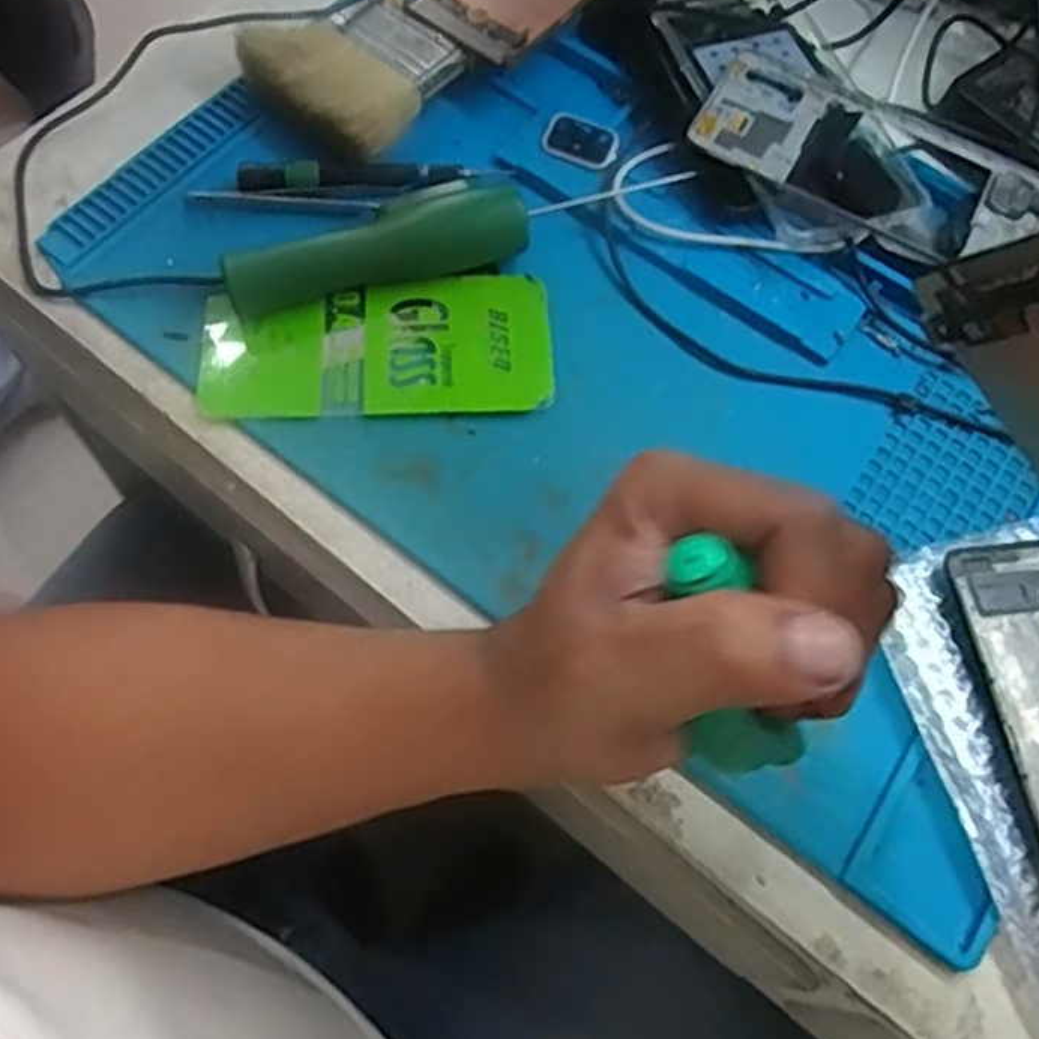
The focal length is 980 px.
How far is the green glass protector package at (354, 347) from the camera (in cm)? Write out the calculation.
Edge pixels: (199, 354), (552, 345)
Actual size ≈ 15.7 cm
Apparent size = √((552 − 199)² + (354 − 345)²) = 353 px
Depth = focal length × actual size / apparent size = 980 × 15.7 / 353 = 43.6 cm
